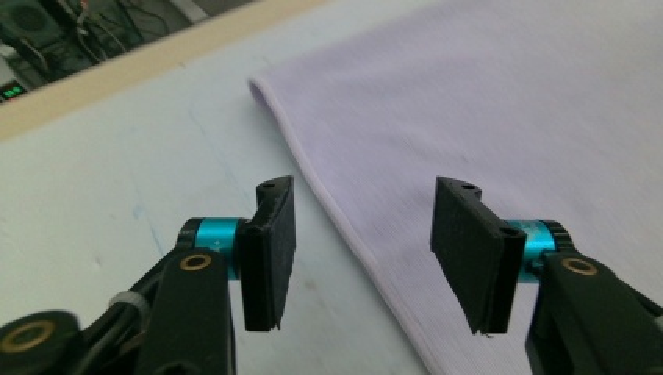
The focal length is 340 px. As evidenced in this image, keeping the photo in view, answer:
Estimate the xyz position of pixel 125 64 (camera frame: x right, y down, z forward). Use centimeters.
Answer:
(-18.7, -11.2, 30.5)

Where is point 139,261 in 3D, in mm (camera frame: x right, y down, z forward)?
(-106, 41, 186)

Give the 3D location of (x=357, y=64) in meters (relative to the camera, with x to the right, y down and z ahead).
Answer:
(0.019, -0.093, 0.257)

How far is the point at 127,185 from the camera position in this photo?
21.4 cm

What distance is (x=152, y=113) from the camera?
0.809 feet

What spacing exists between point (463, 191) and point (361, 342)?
0.097 metres

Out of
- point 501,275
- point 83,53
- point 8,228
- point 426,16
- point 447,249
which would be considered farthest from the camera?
point 83,53

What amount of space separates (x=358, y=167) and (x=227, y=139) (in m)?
0.091

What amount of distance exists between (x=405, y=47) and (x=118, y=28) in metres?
1.465

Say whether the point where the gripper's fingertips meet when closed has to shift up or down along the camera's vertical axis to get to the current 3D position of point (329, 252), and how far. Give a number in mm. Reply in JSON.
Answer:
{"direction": "down", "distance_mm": 27}

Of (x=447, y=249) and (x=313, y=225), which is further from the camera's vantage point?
(x=313, y=225)

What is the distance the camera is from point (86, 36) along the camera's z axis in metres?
1.222

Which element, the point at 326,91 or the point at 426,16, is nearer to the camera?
the point at 326,91

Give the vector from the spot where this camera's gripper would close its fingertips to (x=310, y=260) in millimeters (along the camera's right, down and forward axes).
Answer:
(-21, 31, 66)

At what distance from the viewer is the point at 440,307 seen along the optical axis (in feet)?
0.533

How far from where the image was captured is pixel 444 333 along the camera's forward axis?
156mm

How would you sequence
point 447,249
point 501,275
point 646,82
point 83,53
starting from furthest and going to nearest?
point 83,53 > point 646,82 > point 447,249 > point 501,275

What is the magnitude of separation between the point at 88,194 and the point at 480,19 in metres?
0.316

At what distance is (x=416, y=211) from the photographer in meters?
0.189

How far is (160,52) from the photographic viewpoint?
0.998 feet

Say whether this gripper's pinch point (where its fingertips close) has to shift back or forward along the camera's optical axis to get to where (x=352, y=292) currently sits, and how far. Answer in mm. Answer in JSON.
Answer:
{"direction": "forward", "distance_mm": 55}

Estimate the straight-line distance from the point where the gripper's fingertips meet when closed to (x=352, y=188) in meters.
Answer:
0.087

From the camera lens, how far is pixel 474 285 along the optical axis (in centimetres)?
8.0

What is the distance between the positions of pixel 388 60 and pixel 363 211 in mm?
131

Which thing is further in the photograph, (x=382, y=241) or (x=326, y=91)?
(x=326, y=91)

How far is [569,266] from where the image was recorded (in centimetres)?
6.8

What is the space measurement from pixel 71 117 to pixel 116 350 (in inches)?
10.31
